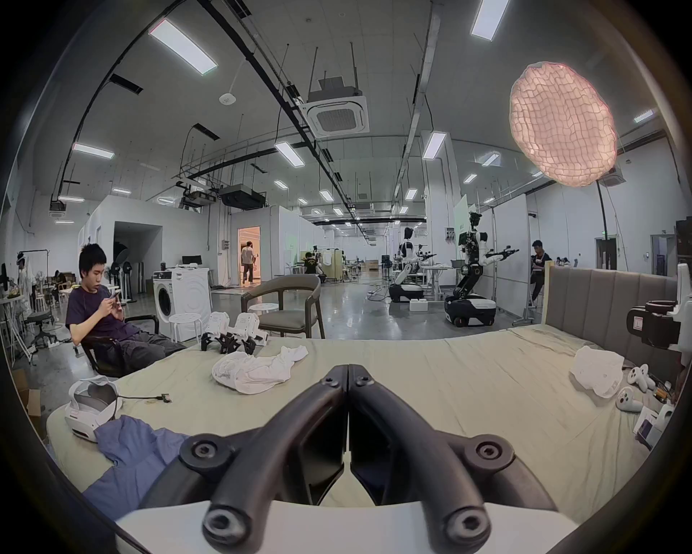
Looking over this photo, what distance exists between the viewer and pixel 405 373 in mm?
646

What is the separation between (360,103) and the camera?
2344 mm

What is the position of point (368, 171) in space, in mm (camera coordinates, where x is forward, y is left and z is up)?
(7441, -885, 4227)

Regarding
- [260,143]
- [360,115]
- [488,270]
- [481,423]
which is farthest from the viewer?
[260,143]

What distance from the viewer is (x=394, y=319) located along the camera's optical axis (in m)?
3.048

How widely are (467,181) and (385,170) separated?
3254 mm

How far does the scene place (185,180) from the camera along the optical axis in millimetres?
4338

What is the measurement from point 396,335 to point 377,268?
514.9 centimetres

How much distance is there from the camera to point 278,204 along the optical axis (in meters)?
7.733

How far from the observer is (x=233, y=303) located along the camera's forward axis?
4396 mm

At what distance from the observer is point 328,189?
777.9 cm

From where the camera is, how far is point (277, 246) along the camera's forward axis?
271.46 inches

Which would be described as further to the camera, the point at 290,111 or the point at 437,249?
the point at 437,249

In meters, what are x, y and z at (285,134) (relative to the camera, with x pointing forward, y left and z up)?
(4.832, 1.774, 4.156)

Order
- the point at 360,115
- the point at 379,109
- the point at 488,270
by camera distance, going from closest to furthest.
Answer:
the point at 360,115, the point at 488,270, the point at 379,109

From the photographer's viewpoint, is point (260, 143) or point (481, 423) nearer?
point (481, 423)

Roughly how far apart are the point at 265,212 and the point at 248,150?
7.799ft

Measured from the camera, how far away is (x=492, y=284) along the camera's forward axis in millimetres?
3077

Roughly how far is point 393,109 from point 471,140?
3.068 m

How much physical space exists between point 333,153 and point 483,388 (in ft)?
25.530

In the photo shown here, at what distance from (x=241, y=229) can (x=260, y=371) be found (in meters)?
7.932

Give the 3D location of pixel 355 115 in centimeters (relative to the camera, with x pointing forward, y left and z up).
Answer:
(262.6, -14.3, 261.8)

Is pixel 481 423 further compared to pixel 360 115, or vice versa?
pixel 360 115
